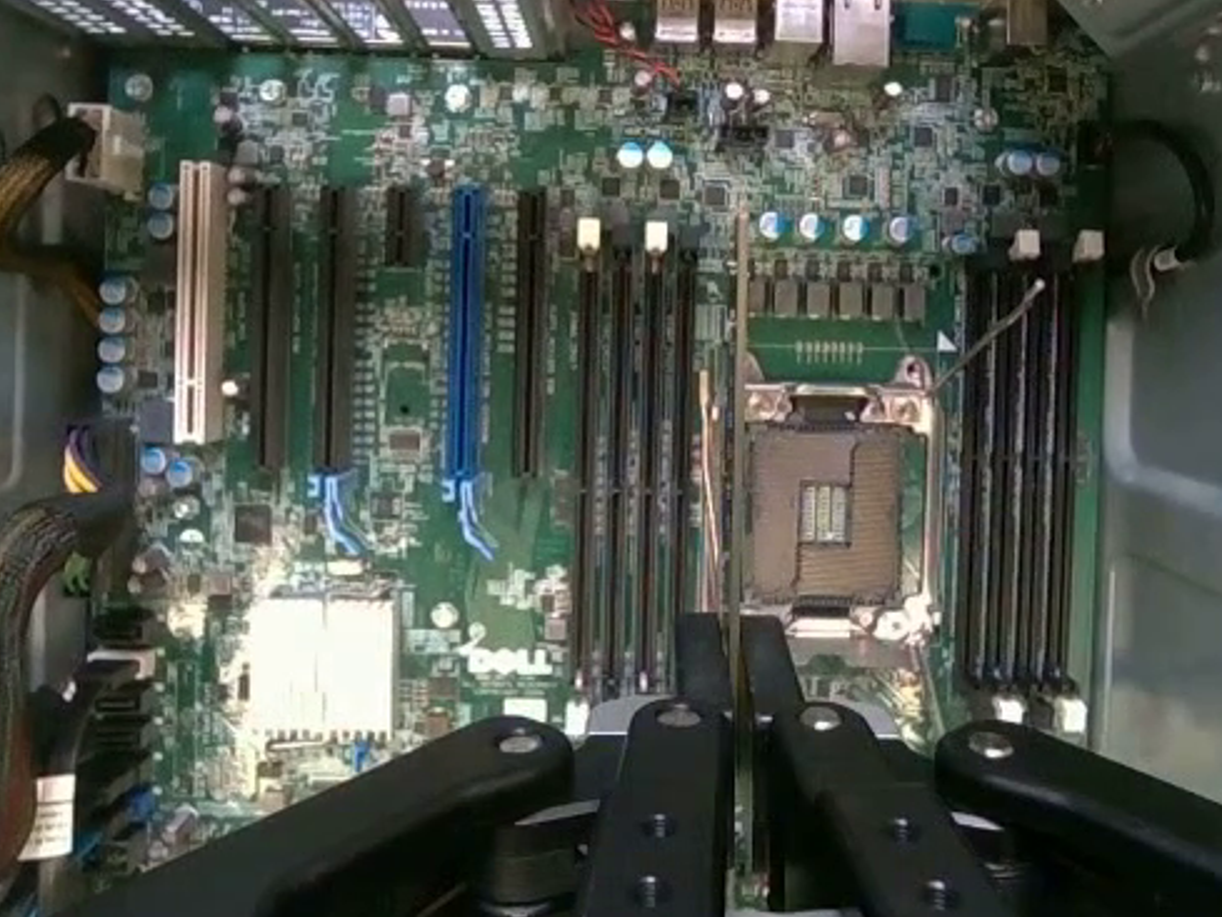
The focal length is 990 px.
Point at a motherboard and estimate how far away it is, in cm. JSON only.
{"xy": [458, 326], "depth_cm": 30.5}
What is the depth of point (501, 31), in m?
0.282
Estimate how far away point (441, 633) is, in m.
0.314
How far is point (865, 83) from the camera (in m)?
0.311
